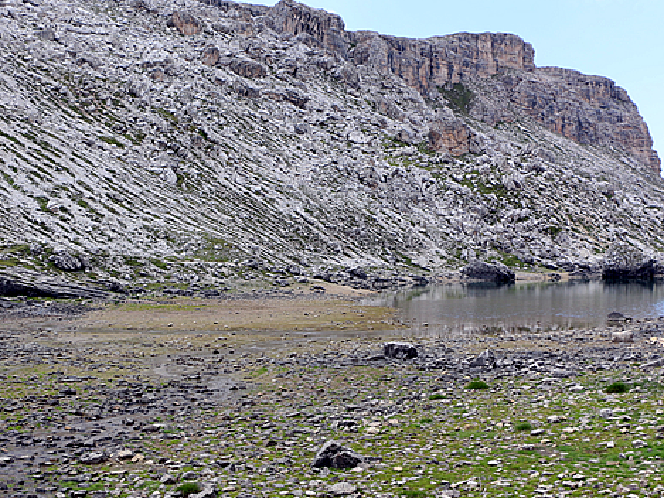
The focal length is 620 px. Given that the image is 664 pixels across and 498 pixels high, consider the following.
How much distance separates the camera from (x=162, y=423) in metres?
24.2

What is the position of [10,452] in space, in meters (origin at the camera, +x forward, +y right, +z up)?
(19.91, -11.16, -7.07)

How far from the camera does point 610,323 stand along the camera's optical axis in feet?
213

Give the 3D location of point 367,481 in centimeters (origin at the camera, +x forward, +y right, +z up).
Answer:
(1728, 93, -657)

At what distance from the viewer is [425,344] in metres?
48.5

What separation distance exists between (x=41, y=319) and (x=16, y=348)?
22293mm

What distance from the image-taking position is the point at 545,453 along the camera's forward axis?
19.3m

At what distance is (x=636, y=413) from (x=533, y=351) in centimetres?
2141

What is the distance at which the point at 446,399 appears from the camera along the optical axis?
92.2 feet

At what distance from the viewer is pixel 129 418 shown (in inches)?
987

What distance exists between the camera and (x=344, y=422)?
24.3 metres

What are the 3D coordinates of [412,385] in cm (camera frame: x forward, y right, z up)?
(3188, 396, -703)

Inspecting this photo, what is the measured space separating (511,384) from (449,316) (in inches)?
1713

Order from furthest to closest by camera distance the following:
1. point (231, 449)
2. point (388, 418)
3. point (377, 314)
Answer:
point (377, 314), point (388, 418), point (231, 449)

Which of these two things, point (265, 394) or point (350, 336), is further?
point (350, 336)

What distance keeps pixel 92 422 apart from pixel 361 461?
1202 cm

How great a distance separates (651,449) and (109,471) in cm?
1617

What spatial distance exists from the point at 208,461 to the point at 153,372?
59.5 feet

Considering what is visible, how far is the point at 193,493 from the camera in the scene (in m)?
16.3

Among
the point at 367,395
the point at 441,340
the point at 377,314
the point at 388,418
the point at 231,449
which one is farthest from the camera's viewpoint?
the point at 377,314

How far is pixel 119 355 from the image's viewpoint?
41.8m

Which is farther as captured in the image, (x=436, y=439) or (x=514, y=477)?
(x=436, y=439)
